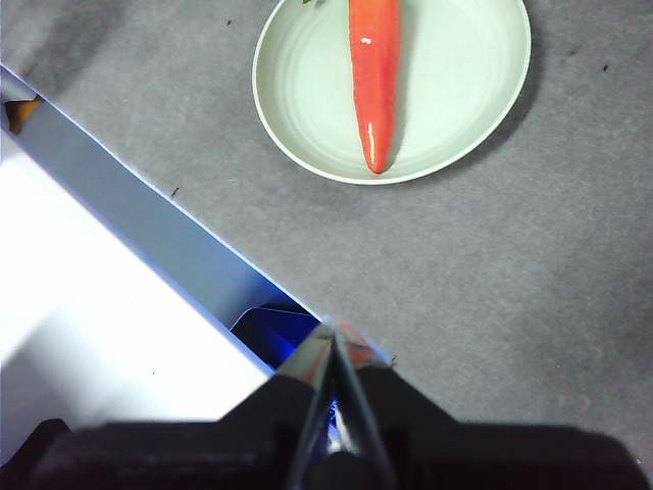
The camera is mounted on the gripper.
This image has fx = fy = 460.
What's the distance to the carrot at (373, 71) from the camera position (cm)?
33.0 centimetres from the camera.
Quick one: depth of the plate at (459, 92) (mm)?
Maybe 332 millimetres.
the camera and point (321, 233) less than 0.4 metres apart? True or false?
true
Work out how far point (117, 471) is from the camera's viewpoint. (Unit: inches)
About 2.1 inches.
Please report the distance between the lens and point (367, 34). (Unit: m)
Approximately 0.335 metres.
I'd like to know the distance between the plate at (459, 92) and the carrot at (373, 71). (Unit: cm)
Somewhere around 6.3 centimetres.
